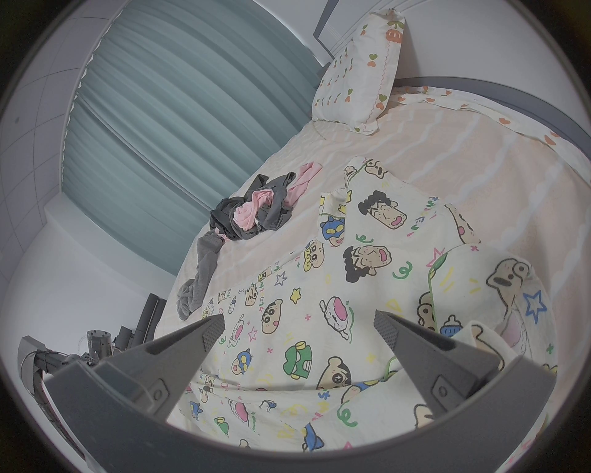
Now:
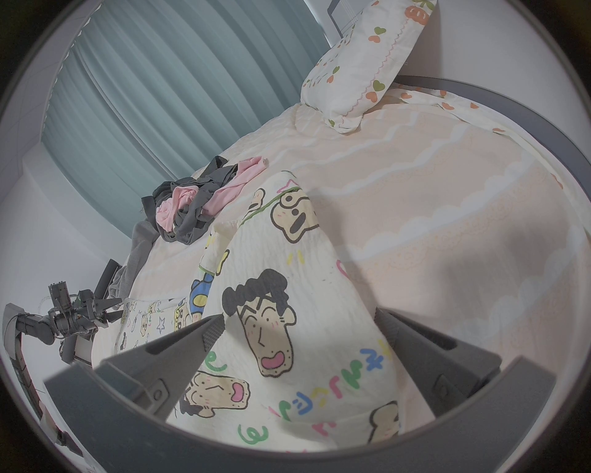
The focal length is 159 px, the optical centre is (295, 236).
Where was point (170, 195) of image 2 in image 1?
[241, 202]
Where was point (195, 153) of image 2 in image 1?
[223, 181]
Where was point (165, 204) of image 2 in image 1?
[244, 207]
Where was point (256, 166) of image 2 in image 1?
[312, 168]
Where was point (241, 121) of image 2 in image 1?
[260, 146]
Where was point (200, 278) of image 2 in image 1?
[325, 220]
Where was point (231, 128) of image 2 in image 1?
[253, 154]
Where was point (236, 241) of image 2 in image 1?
[352, 187]
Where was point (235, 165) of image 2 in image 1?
[290, 173]
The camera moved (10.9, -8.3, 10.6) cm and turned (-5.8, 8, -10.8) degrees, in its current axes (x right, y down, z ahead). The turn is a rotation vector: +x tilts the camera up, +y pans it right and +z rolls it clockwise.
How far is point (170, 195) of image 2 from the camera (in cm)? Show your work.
In image 1: (241, 202)
Lens distortion: too large to triangulate
Depth by eye ≈ 33.6 cm
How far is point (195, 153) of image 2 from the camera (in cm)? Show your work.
In image 1: (223, 181)
Lens distortion: too large to triangulate
Depth by eye ≈ 113.8 cm
